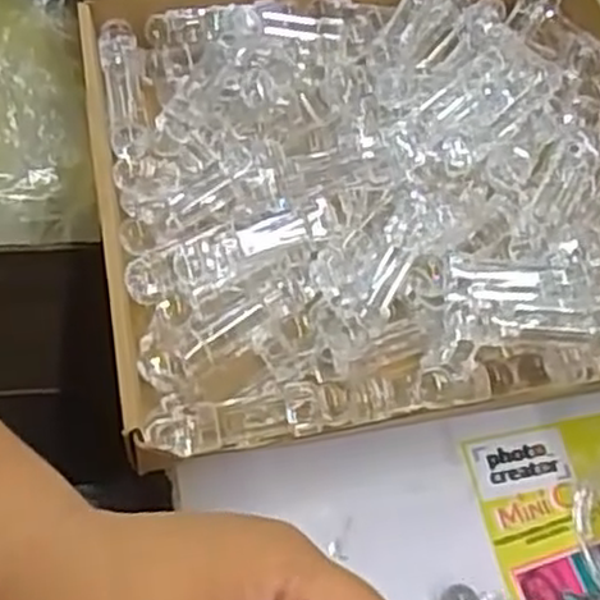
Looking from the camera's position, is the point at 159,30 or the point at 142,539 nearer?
the point at 142,539

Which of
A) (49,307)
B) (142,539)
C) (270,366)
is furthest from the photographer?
(49,307)

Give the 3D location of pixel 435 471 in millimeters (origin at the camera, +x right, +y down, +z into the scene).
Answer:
(67, 84, 456)

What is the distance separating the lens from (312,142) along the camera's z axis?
1.604 ft

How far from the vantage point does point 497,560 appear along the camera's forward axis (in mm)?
440

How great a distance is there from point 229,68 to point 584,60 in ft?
0.70

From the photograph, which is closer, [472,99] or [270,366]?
[270,366]

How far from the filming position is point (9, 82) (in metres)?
0.80

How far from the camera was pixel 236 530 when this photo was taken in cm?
25.8

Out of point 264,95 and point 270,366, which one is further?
point 264,95

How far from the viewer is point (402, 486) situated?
452 mm

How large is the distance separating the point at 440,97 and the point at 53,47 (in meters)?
0.48

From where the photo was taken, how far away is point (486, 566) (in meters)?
0.44

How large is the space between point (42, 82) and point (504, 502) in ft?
1.98

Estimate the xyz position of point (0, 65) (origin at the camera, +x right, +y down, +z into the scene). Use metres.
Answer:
(-0.282, -0.220, 0.797)

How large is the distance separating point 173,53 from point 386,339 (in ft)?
0.70

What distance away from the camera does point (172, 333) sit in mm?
437

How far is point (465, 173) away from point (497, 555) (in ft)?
0.63

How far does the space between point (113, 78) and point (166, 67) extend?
1.34 inches

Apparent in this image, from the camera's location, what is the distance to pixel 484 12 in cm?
53.7

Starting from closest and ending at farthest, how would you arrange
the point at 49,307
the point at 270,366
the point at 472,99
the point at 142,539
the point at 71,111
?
1. the point at 142,539
2. the point at 270,366
3. the point at 472,99
4. the point at 49,307
5. the point at 71,111

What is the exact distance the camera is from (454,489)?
45.3cm

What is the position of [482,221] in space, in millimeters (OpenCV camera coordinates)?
(97, -43, 476)
